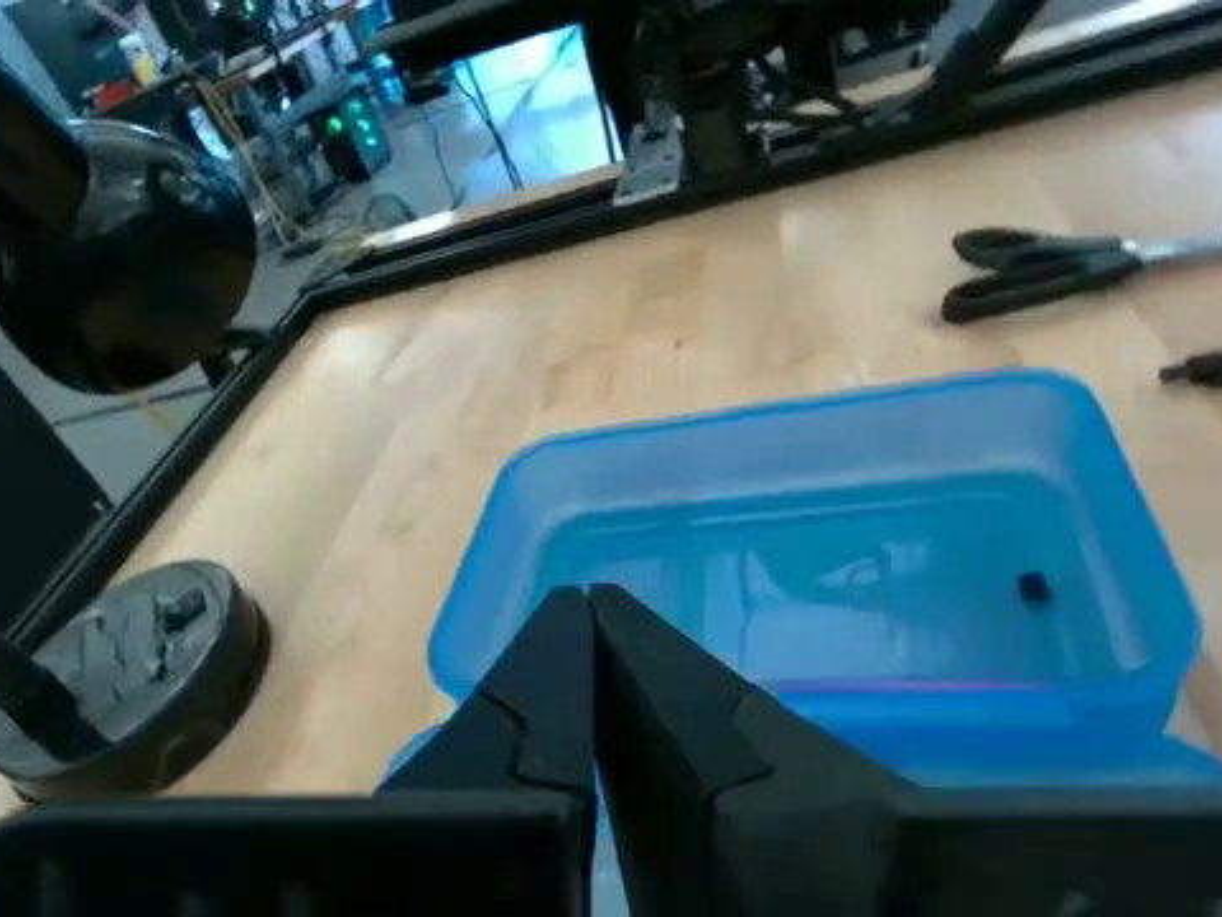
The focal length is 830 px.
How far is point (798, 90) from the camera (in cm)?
58.4
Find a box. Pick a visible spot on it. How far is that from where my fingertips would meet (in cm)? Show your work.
Where the fingertips would meet: pixel (576, 613), depth ~ 11.0 cm
Box: pixel (828, 551), depth ~ 30.8 cm
Forward = object depth - fingertip depth = 30.8 - 11.0 = 19.8 cm
Right of the fingertips ~ 11.3 cm
Down from the fingertips ~ 1.2 cm
Straight-line distance = sqrt(forward**2 + right**2 + down**2) = sqrt(19.8**2 + 11.3**2 + 1.2**2) = 22.8 cm
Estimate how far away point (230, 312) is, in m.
0.389
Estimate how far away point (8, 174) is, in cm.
30.3
